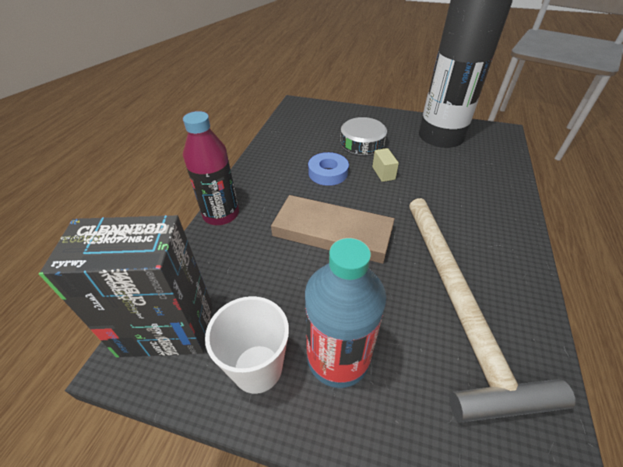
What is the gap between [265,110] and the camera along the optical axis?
2242 millimetres

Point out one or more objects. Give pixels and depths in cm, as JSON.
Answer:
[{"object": "block", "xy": [385, 164], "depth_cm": 57.4}, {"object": "box", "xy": [332, 226], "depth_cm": 49.6}, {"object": "hammer", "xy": [485, 345], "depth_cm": 36.9}]

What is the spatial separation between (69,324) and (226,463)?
0.724m

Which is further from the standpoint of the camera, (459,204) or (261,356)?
(459,204)

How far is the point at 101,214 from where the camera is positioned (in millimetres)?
1581

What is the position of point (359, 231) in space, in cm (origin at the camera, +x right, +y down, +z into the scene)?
(6.6, -0.3, 48.8)

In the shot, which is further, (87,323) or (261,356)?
(261,356)

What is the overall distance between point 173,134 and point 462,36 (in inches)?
72.87

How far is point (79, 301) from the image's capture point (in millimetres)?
308

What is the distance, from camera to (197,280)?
376 mm

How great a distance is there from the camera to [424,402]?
354mm

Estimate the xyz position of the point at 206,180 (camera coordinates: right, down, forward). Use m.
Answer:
(-0.139, -0.071, 0.468)

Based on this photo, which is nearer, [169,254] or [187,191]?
[169,254]

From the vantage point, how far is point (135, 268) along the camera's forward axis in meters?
0.280

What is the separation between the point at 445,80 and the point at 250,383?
0.553 m

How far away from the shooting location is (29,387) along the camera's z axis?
3.472 feet

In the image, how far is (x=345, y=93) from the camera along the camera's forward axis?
7.855ft

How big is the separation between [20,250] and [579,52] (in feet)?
8.582
